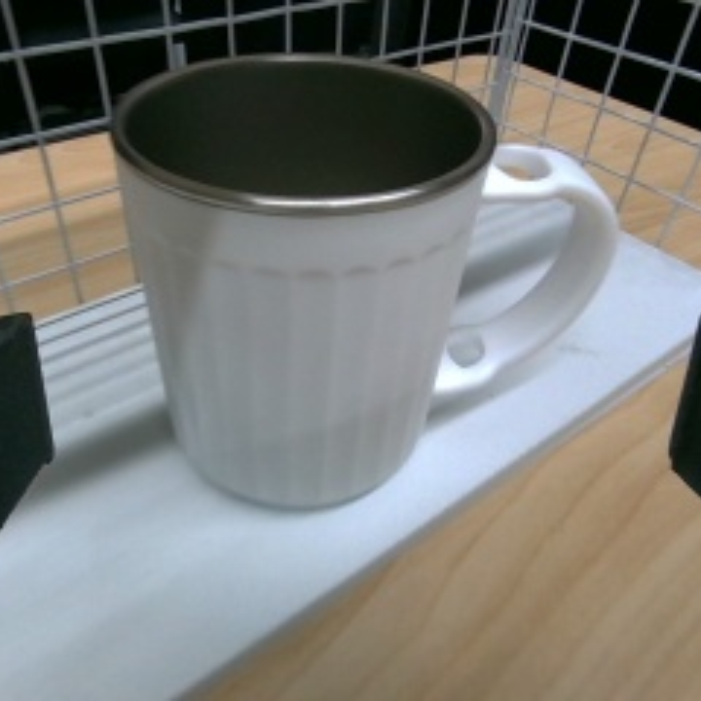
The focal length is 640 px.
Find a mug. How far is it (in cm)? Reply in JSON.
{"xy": [311, 276], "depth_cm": 12.4}
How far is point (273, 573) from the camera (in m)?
0.171
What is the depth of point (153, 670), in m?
0.151
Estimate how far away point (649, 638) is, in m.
0.179
